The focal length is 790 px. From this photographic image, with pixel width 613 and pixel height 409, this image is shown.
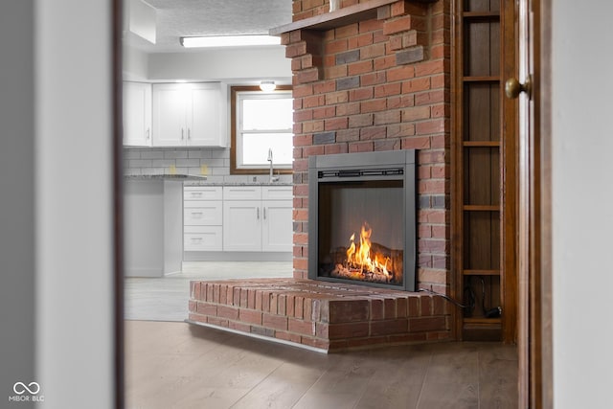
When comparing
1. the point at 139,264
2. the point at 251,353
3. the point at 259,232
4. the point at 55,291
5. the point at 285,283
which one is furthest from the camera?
the point at 259,232

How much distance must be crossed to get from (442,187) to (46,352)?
9.21ft

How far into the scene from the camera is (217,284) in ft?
14.6

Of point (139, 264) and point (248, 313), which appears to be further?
point (139, 264)

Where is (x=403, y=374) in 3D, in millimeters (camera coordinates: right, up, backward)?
(396, -691, -3209)

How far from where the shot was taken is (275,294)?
3.99 meters

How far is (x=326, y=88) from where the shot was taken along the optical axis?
461cm

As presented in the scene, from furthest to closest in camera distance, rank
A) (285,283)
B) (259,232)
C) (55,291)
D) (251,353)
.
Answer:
(259,232) → (285,283) → (251,353) → (55,291)

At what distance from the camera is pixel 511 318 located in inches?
155

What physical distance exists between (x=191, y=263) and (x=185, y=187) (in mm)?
941

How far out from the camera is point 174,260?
24.5 feet

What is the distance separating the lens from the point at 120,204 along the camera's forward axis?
5.03ft

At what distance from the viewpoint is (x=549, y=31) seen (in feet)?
5.48

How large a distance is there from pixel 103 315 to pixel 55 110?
40 centimetres

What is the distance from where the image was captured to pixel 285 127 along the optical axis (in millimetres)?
9484

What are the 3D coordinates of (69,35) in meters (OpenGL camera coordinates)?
(-0.46, 0.32, -1.52)

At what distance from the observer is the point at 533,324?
1707mm

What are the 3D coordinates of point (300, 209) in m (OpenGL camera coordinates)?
(-0.04, -0.03, -4.76)

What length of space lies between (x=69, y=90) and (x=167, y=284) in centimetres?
519

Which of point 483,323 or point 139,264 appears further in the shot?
point 139,264

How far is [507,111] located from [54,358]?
2.95 m

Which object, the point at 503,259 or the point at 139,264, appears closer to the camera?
the point at 503,259

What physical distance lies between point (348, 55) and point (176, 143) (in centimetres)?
520
